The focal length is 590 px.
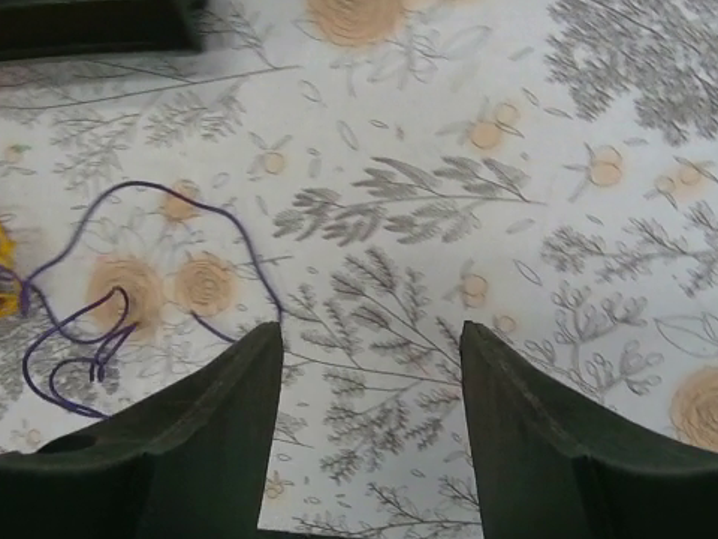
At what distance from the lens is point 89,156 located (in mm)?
271

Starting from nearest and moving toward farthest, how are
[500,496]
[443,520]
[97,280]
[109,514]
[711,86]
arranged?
[109,514]
[500,496]
[711,86]
[443,520]
[97,280]

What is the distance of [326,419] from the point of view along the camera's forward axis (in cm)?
26.0

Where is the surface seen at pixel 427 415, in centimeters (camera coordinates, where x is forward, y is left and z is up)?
(24.9, -2.9, -6.2)

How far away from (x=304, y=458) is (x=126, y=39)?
0.617ft

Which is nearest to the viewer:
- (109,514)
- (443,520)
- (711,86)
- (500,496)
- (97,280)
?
(109,514)

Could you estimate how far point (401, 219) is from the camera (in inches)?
9.48

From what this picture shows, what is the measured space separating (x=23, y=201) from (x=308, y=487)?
19.1 cm

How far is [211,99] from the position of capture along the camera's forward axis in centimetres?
25.4

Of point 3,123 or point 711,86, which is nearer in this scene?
point 711,86

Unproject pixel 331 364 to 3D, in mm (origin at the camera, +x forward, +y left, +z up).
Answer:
(256, 12, -41)

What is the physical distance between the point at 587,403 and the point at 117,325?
0.239 m

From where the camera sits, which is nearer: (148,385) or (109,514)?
(109,514)

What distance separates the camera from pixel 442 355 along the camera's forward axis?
244 mm

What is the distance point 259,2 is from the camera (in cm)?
24.3

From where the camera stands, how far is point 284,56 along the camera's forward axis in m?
0.244

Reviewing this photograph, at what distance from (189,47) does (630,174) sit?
0.567 ft

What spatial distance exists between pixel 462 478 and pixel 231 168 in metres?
0.165

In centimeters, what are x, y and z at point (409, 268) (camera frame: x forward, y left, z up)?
(24.3, -2.1, 0.0)

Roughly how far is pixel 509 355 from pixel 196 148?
0.187 metres

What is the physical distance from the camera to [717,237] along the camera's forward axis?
0.700ft

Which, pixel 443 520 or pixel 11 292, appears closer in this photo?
pixel 443 520

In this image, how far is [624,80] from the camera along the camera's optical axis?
8.42 inches
